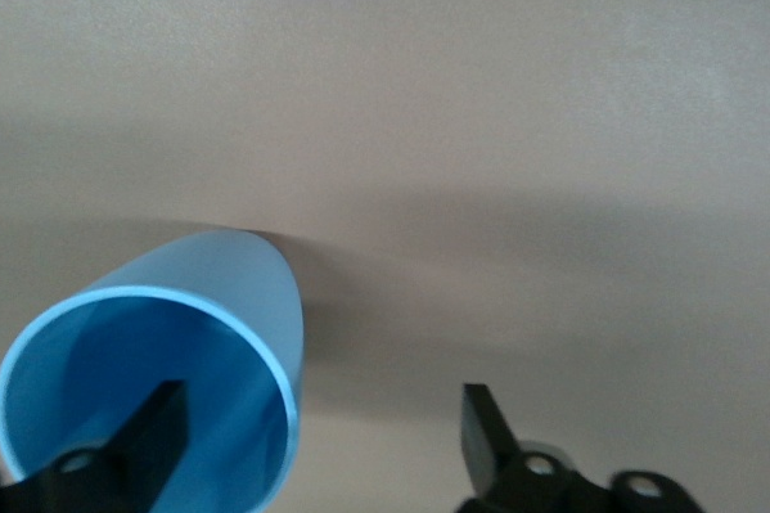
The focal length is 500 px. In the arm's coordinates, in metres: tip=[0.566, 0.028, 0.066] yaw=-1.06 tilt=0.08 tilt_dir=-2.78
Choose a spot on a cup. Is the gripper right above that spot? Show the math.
Cup: pixel (167, 331)
Spot straight below the gripper: (338, 315)
Gap right in the picture ~ -0.074 m
Gap up in the picture ~ 0.001 m
Picture right, in the arm's axes = (cos(yaw), sin(yaw)) = (cos(-1.06), sin(-1.06)) = (0.489, -0.872)
Picture up, in the arm's axes = (-sin(yaw), cos(yaw)) = (0.872, 0.489)
Move = gap right * picture right + gap up * picture up = -0.074 * (0.489, -0.872) + 0.001 * (0.872, 0.489) = (-0.035, 0.065) m
Goal = tip + move = (0.566, 0.028) + (-0.035, 0.065) = (0.531, 0.093) m
Distance to move = sqrt((-0.035)**2 + 0.065**2) = 0.074 m
Lined up (within 0.02 m)? 0.074 >= 0.02, so no
